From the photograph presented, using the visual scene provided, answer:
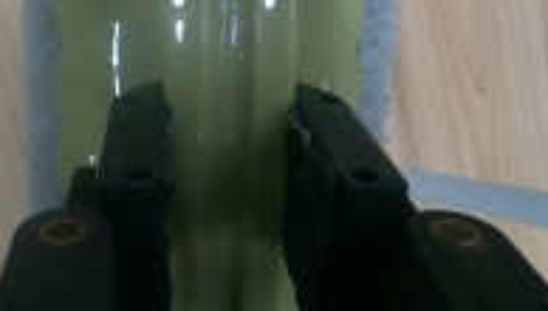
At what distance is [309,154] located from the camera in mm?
88

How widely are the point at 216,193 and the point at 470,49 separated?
0.235 meters

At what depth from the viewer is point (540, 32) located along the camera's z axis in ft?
1.070

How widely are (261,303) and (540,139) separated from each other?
269mm

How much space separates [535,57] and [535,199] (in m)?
0.211

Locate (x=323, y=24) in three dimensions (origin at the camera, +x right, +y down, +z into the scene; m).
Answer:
(0.009, -0.024, 0.114)

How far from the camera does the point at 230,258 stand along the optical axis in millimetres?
100

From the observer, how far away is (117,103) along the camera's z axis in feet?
0.302

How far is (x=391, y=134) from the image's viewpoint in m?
0.283

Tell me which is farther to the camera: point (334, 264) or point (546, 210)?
point (546, 210)

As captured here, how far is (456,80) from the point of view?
300 millimetres

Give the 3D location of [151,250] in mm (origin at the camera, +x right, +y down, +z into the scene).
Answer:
(-15, 12, 77)

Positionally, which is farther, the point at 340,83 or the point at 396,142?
the point at 396,142

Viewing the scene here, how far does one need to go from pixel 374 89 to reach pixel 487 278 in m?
0.081

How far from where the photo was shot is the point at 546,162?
0.337m

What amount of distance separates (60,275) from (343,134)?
0.045 metres

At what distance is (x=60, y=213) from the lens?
0.237 feet

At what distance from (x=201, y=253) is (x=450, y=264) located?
41 millimetres

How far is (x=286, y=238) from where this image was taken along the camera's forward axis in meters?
0.098

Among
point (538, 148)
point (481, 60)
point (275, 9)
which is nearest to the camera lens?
point (275, 9)

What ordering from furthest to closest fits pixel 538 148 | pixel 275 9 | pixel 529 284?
pixel 538 148 → pixel 275 9 → pixel 529 284

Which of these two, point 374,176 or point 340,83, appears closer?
point 374,176

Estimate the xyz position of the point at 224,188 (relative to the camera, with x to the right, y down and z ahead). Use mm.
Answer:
(-8, 5, 97)
